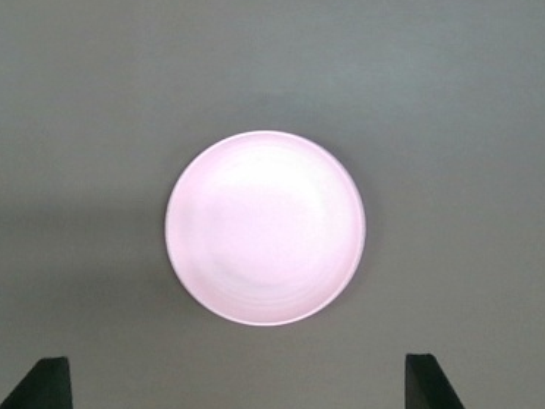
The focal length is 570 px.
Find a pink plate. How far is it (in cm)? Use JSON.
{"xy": [264, 219], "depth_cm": 57.9}
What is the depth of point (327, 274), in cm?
57.3
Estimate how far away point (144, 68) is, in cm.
57.6
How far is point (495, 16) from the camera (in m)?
0.57
